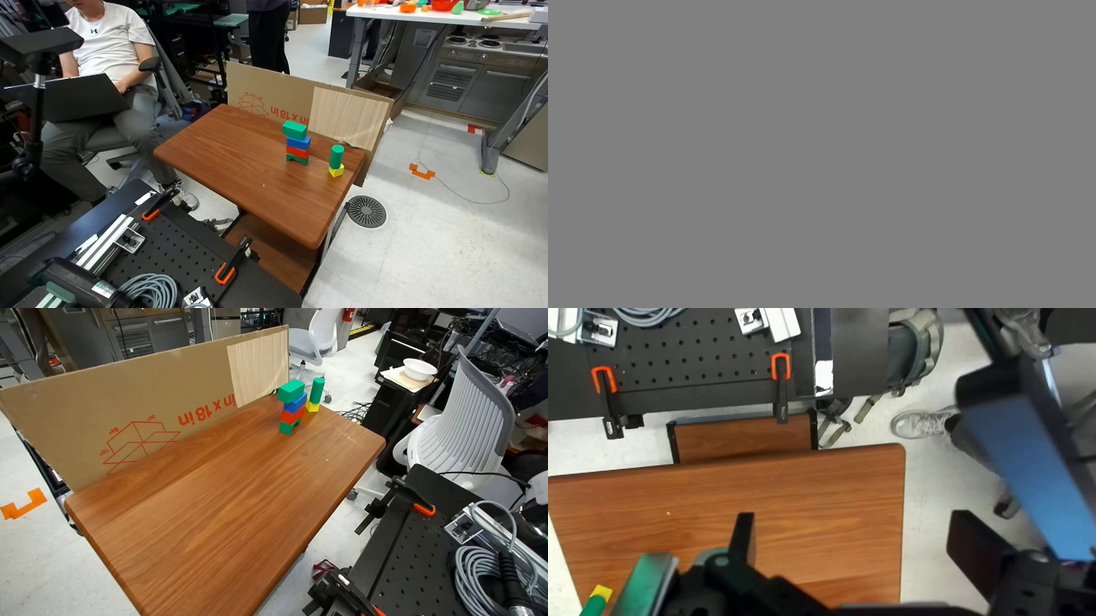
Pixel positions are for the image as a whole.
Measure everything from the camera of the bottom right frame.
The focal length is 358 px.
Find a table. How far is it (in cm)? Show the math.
Position in the image: (685, 498)
Endpoints: (564, 558), (902, 524)
Span in the image = sqrt((902 - 564)**2 + (558 - 524)**2) = 340 px
Physical span ~ 58.3 cm
Distance from the camera = focal length * physical span / span in the image = 358 * 58.3 / 340 = 61.4 cm
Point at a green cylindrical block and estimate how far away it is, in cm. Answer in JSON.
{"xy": [590, 613], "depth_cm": 55.5}
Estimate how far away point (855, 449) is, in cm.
59.7
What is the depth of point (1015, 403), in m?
0.17
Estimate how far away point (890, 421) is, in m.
1.35
